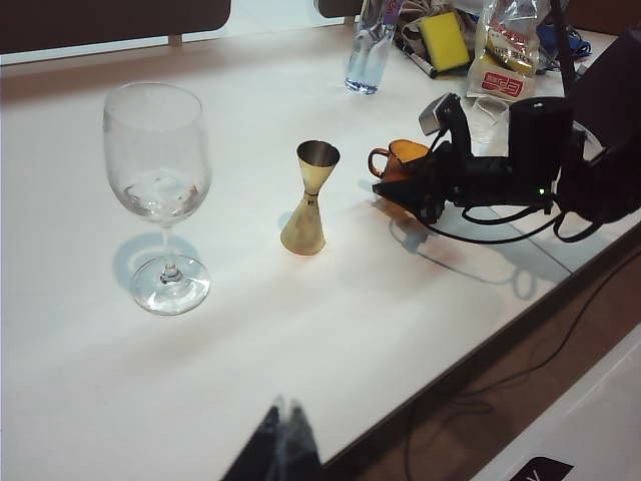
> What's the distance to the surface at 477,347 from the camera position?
approximately 47.7 centimeters
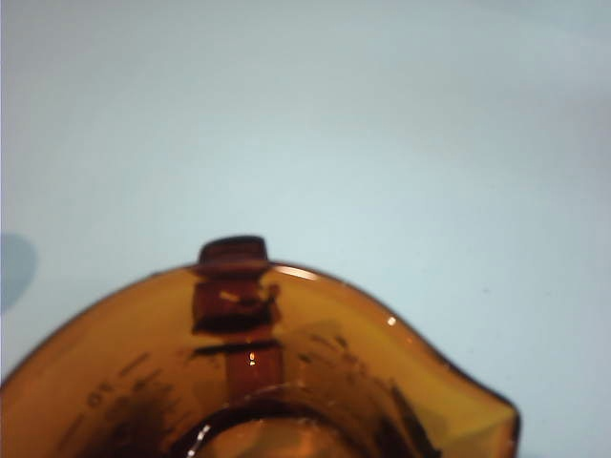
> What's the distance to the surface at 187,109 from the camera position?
approximately 22.3 centimeters
